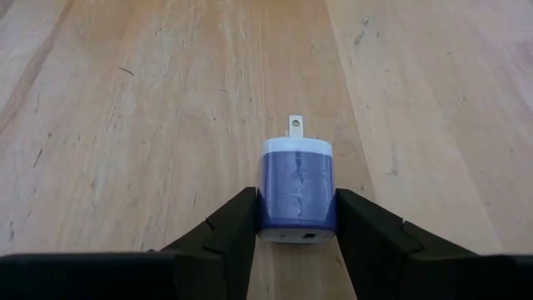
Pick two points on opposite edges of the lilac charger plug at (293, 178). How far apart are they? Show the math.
True size ≈ 2.5 cm
Edge pixels: (262, 178), (333, 179)
Size in the image = √((333 − 262)² + (179 − 178)²) = 71 px
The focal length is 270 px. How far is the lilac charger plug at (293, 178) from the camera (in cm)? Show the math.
Depth = focal length × true size ÷ size in the image = 270 × 2.5 ÷ 71 = 9.5 cm
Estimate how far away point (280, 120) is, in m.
0.142
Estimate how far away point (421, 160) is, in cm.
12.8
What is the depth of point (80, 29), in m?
0.185
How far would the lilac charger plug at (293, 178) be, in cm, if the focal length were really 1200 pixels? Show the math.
Depth = focal length × true size ÷ size in the image = 1200 × 2.5 ÷ 71 = 42.3 cm
